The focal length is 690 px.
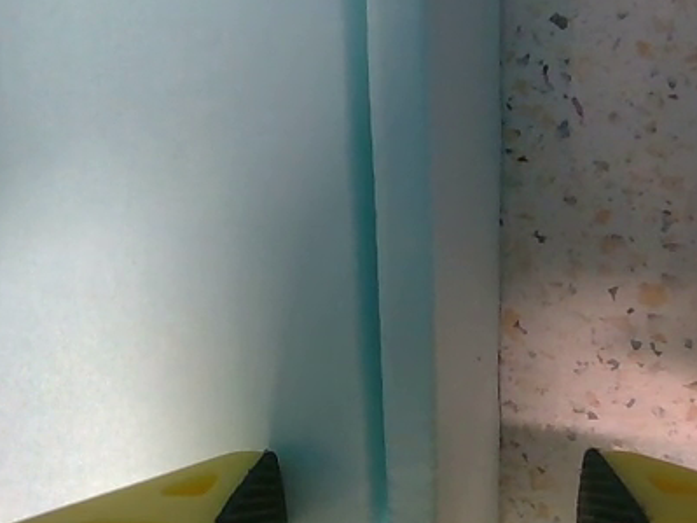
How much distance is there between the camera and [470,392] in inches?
4.07

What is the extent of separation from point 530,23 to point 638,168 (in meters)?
0.028

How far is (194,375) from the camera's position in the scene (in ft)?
0.326

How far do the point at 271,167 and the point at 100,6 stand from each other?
32mm

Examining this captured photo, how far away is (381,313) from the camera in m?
0.086

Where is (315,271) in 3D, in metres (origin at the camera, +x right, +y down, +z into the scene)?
(-0.004, 0.001, 0.087)

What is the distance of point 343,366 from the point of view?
88 millimetres

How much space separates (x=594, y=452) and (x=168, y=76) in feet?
0.239

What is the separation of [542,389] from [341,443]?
0.044 metres

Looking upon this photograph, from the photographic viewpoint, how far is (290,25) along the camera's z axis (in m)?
0.080

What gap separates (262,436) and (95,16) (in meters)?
0.060

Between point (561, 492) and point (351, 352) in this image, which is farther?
point (561, 492)

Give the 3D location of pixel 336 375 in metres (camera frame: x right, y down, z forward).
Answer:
(-0.001, 0.015, 0.089)

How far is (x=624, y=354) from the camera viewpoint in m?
0.109

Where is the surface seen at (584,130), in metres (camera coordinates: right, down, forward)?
(0.037, -0.021, 0.103)

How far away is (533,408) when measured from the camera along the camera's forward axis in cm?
12.0

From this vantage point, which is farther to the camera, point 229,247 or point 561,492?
point 561,492

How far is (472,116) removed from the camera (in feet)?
0.309

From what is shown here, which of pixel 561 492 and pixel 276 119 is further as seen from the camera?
pixel 561 492

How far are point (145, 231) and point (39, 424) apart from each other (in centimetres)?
4.3

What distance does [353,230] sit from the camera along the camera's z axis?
8.3 centimetres
